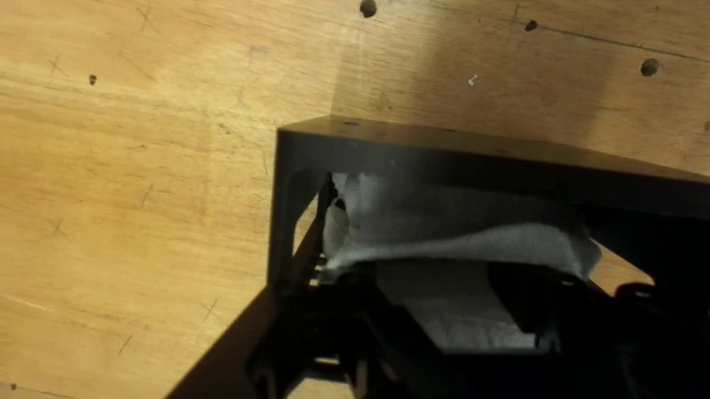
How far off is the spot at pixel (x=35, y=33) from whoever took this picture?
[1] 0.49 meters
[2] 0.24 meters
2
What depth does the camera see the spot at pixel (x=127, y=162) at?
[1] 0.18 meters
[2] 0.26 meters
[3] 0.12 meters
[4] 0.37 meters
2
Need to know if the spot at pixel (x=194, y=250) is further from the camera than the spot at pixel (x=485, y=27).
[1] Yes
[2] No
1
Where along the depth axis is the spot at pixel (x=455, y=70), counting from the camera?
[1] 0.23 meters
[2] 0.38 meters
1
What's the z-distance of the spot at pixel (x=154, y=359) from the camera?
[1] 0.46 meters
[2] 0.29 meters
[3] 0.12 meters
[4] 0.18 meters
2
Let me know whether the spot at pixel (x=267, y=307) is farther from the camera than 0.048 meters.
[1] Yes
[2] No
1
